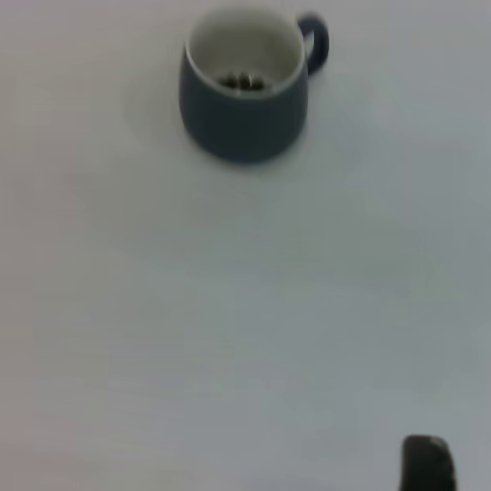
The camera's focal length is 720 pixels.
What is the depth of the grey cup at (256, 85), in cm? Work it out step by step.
Actual span ≈ 9.0 cm
Opposite edges: (181, 75), (307, 93)
Span in the image = √((307 - 181)² + (93 - 75)²) = 127 px
Distance from the camera = focal length × actual span / span in the image = 720 × 9.0 / 127 = 51.0 cm
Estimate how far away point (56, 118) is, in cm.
55.2
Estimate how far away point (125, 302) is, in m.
0.50
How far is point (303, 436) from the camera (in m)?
0.48
